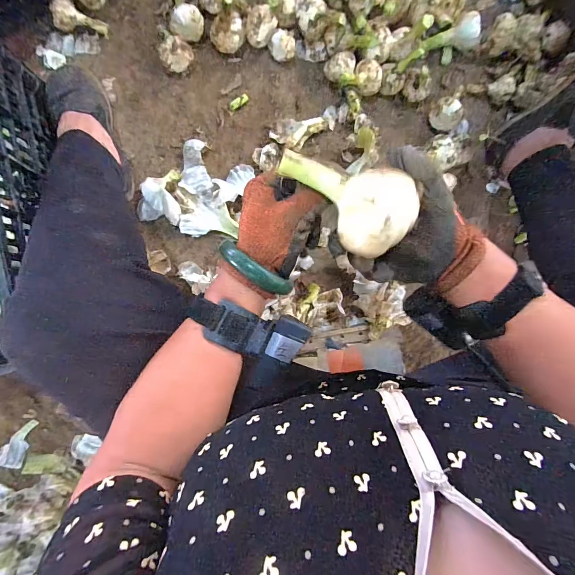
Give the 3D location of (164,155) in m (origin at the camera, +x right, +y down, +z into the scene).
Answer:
(-0.217, -0.232, 0.578)

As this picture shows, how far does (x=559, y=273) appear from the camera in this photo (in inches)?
24.28

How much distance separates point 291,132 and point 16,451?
72.9 cm

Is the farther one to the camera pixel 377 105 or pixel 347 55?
pixel 377 105

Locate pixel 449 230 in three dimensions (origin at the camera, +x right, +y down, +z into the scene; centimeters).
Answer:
(12.6, -4.5, 26.1)

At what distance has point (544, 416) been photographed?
218mm

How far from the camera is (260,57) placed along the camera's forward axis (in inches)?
22.60

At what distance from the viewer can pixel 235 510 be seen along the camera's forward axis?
0.537ft

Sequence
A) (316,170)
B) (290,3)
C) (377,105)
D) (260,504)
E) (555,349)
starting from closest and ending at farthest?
(260,504) < (316,170) < (555,349) < (290,3) < (377,105)

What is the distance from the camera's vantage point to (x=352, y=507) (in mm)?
164

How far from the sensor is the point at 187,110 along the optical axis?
0.569 m

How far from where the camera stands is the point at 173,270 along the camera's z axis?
60.5cm

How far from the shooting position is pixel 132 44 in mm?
557

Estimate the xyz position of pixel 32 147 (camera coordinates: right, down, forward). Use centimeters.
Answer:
(-36.5, -20.1, 46.8)

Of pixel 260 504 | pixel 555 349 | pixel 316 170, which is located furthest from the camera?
pixel 555 349

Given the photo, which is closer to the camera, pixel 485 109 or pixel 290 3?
pixel 290 3

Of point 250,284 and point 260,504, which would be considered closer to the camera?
point 260,504

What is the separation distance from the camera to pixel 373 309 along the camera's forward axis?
1.992 feet

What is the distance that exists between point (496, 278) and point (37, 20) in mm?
753

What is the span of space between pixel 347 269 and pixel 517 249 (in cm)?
31.9

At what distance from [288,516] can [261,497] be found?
1.6cm

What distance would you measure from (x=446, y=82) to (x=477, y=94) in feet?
0.197

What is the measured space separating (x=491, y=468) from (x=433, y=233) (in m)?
0.165
